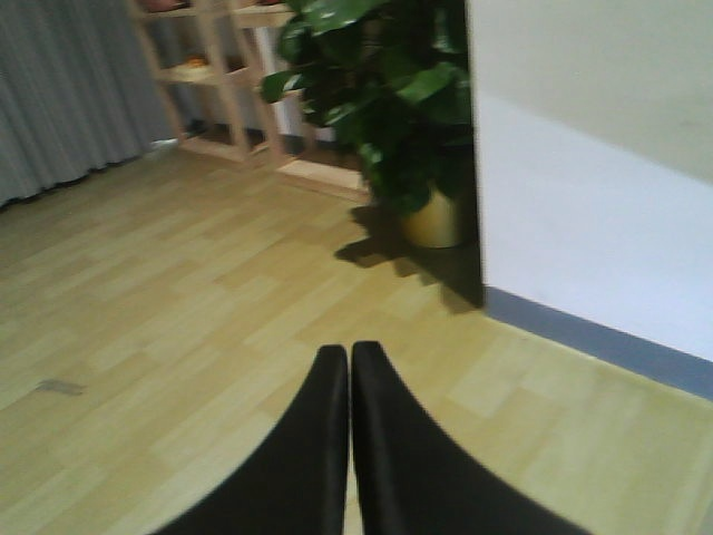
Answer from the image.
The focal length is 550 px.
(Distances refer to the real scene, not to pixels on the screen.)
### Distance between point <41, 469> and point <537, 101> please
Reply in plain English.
Around 143 cm.

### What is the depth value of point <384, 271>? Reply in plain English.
The depth is 188 cm.

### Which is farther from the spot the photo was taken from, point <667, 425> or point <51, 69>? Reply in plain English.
I think point <51, 69>.

